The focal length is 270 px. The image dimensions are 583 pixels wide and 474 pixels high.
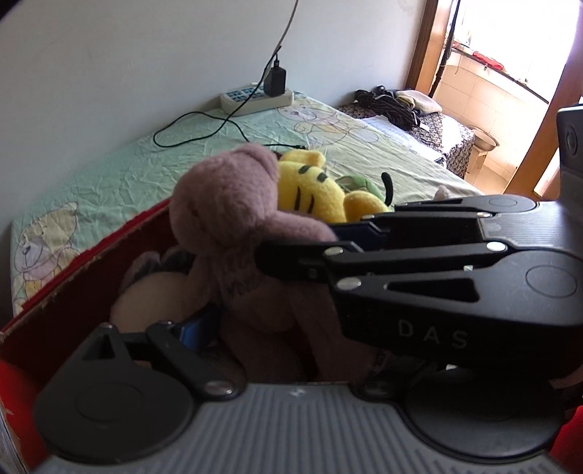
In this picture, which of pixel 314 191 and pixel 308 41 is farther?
pixel 308 41

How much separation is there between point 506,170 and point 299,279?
9.368 feet

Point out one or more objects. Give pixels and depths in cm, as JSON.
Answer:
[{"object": "power strip", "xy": [255, 100], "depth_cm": 54.6}]

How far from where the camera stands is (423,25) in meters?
0.949

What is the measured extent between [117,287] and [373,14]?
112.4 centimetres

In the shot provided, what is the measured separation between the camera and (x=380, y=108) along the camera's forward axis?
0.923 m

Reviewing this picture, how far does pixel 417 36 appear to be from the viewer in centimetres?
99.6

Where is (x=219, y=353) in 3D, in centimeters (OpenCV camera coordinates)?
(-4.3, 5.9, 13.2)

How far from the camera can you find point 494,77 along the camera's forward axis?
1568 mm

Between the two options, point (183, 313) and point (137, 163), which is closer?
point (183, 313)

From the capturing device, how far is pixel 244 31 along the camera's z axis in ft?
1.590

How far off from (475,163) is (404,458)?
101.04 inches

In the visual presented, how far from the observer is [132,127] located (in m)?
0.448

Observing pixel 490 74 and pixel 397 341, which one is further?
pixel 490 74

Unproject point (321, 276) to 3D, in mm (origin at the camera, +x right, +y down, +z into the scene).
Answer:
(9, 14, 109)

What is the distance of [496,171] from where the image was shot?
6.917 ft

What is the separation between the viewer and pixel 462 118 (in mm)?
2114

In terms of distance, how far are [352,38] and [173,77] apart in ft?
2.150
